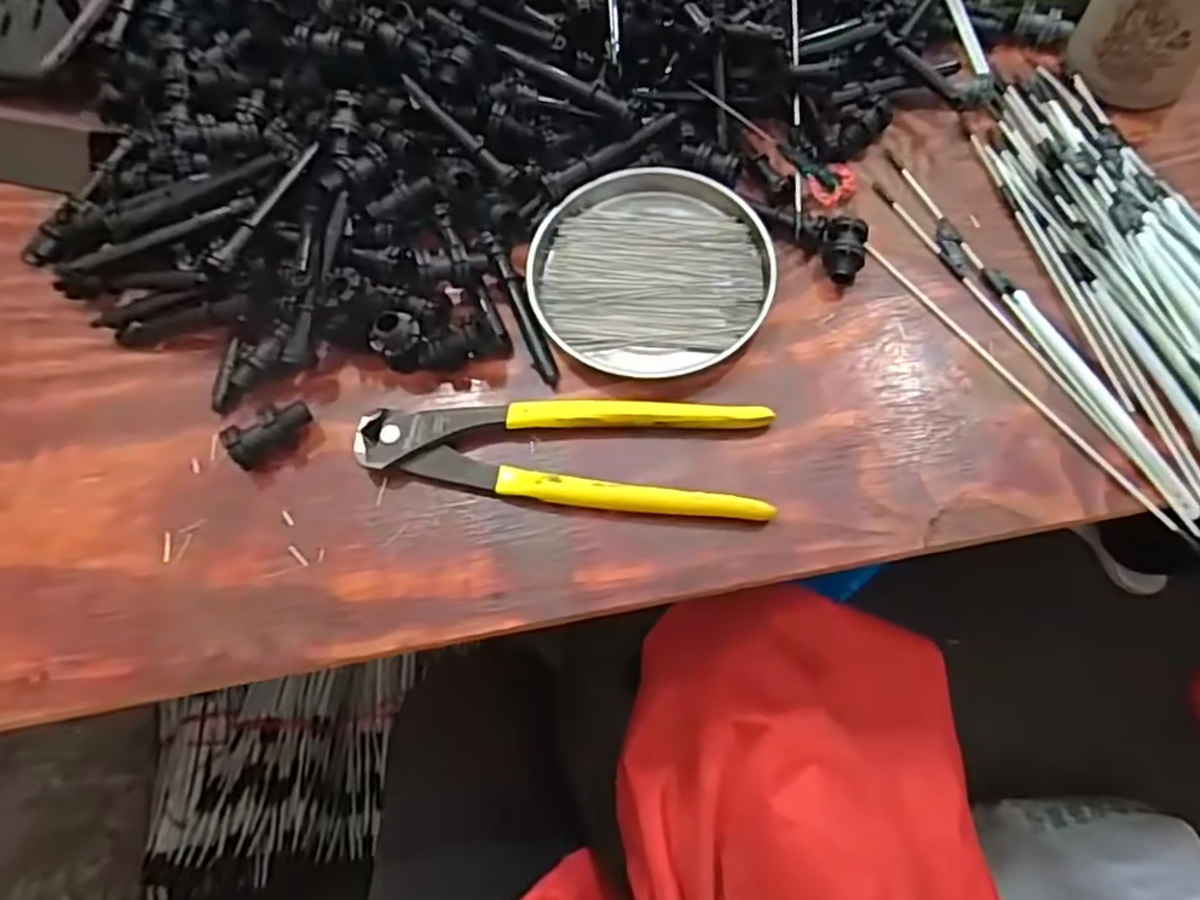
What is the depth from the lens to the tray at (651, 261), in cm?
41.8
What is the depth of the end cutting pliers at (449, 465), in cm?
36.8
